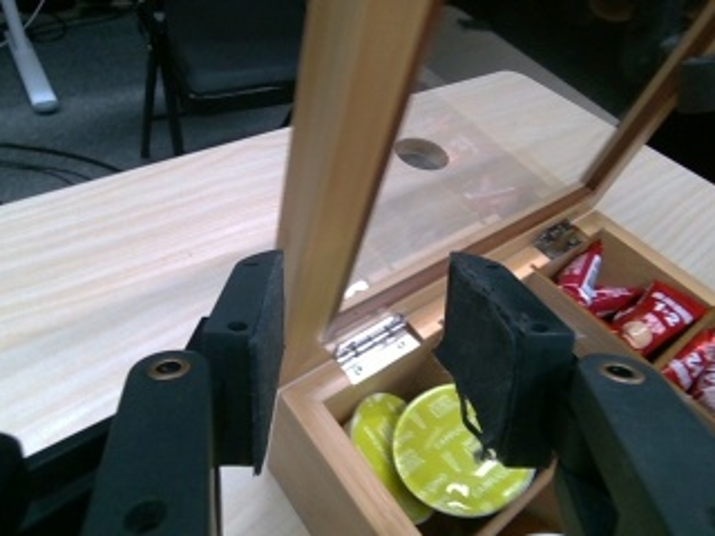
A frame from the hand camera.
**Question:** What's the depth to the surface at (x=177, y=311)?
A: 967 mm B: 283 mm C: 523 mm
**Answer:** B

**Question:** Estimate, in the real 3D scene, the distance from the surface at (x=117, y=331) to the surface at (x=700, y=266).
A: 809 mm B: 436 mm
**Answer:** B

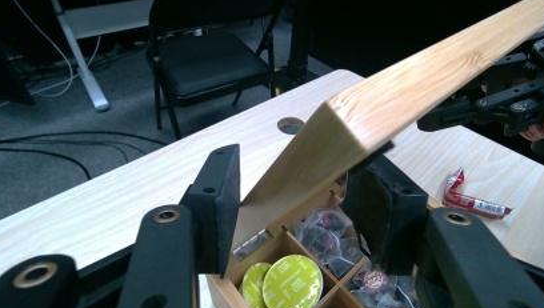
**Question:** What's the depth to the surface at (x=114, y=24)?
A: 1704 mm B: 804 mm
**Answer:** A

**Question:** Estimate, in the real 3D scene, the distance from the surface at (x=0, y=122) to the surface at (x=532, y=202).
A: 969 mm B: 459 mm C: 2046 mm
**Answer:** C

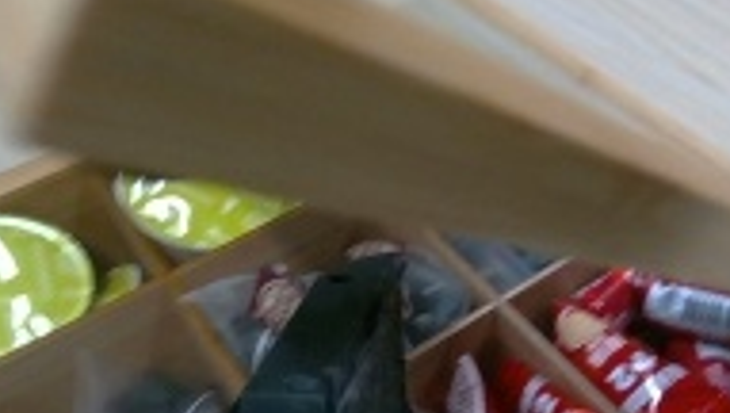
**Question:** What's the depth to the surface at (x=315, y=235)?
A: 273 mm B: 784 mm C: 462 mm
**Answer:** A

**Question:** Estimate, in the real 3D scene, the distance from the surface at (x=108, y=353) to the surface at (x=116, y=223).
A: 63 mm B: 37 mm
**Answer:** A

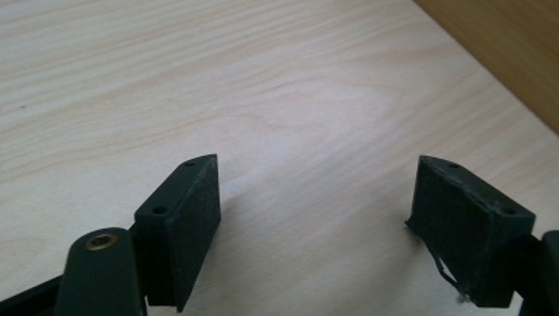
**Question:** What's the depth to the surface at (x=505, y=290)?
A: 41 mm B: 64 mm
**Answer:** B

**Question:** Estimate, in the real 3D scene, the distance from the surface at (x=466, y=136) to the surface at (x=217, y=251).
A: 67 mm B: 102 mm
**Answer:** B

